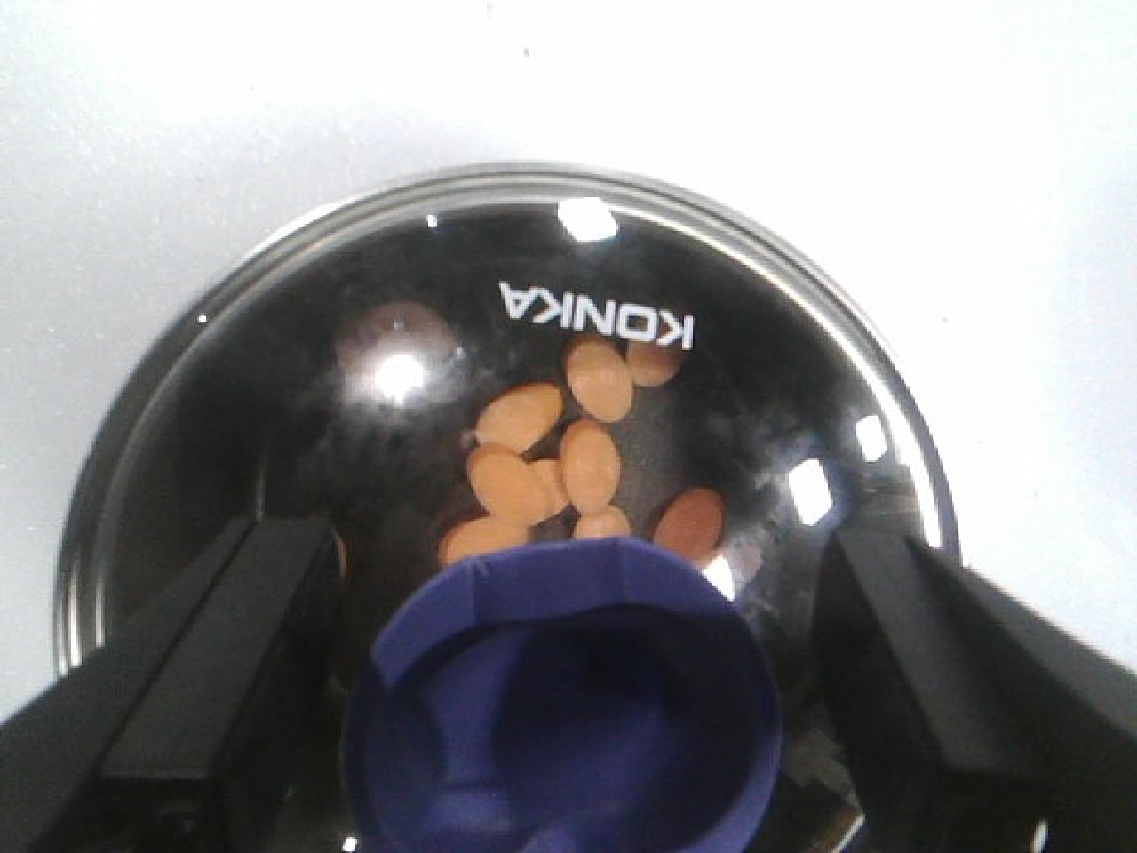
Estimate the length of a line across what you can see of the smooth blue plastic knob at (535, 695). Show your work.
Actual size ~ 5.8 cm
Edges: (354, 695), (775, 695)
Size in pixels = 775 - 354 = 421 px
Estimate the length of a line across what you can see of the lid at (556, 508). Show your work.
Actual size ~ 16.4 cm
Edges: (72, 507), (951, 510)
Size in pixels = sqrt((951 - 72)**2 + (510 - 507)**2) = 879 px
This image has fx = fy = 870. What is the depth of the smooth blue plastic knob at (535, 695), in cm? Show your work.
Depth = focal length * actual size / size in pixels = 870 * 5.8 / 421 = 12.0 cm
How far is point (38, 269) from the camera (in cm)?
22.8
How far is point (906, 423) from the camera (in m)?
0.168
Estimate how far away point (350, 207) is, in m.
0.160
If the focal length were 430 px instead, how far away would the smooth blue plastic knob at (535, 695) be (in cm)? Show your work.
Depth = focal length * actual size / size in pixels = 430 * 5.8 / 421 = 5.9 cm
